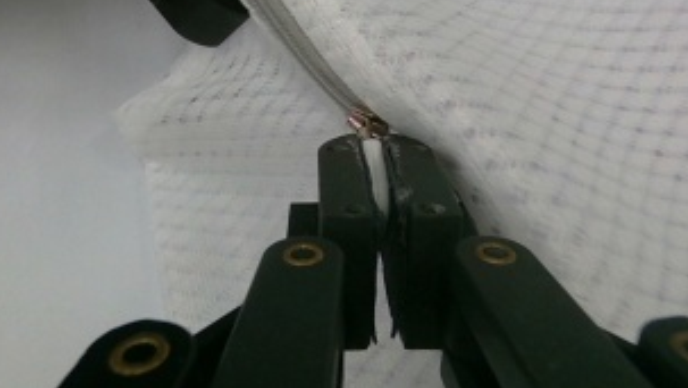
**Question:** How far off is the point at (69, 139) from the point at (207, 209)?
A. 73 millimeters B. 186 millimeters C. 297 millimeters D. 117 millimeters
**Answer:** A.

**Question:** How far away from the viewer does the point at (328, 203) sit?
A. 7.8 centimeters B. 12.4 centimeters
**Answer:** A.

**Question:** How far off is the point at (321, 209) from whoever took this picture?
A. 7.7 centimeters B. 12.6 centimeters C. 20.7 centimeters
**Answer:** A.

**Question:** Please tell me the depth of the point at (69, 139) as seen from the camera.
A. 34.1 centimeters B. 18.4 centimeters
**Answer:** B.

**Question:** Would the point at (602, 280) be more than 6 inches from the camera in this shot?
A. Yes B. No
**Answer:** B.

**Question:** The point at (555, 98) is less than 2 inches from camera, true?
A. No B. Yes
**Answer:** A.

